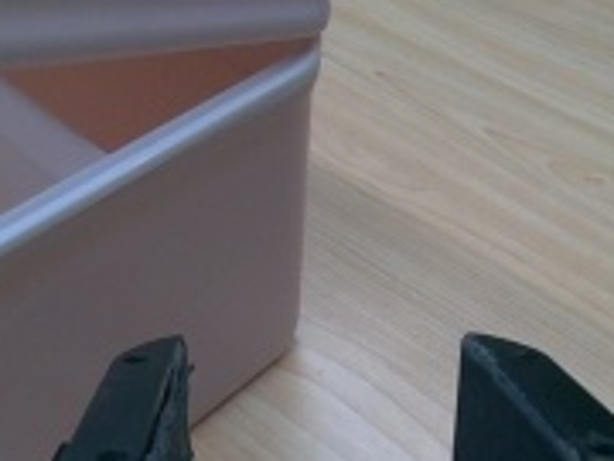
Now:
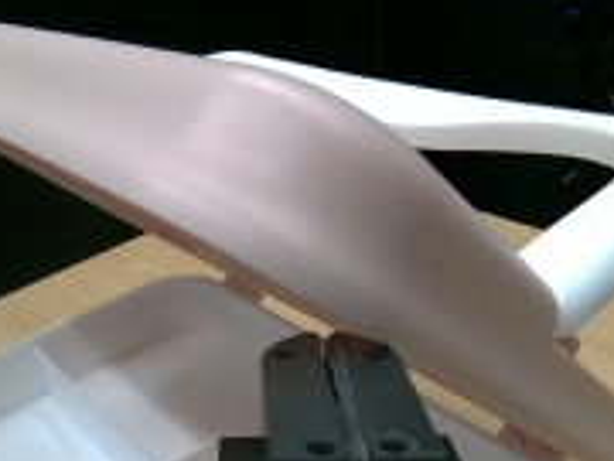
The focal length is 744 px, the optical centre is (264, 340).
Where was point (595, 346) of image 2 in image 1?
[412, 11]
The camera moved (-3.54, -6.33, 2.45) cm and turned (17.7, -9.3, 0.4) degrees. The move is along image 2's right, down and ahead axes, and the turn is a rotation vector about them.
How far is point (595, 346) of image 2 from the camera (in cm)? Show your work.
Match in image 1: (412, 11)
Lens distortion: small
Corrected for the turn = (412, 11) rotated by (-17.7, 9.3, -0.4) degrees = (524, 250)
Parallax in y = 250 - 346 = -96 px
Pixels from centre = 250 - 340 = -90 px
Depth = (focal length · move down - pixels from centre · move ahead) / parallax = (744 · (-6.33) - (-90) · 2.45) / (-96) = (-4709.52 - (-220.5)) / (-96) = -4489.02 / (-96) = 46.8 cm
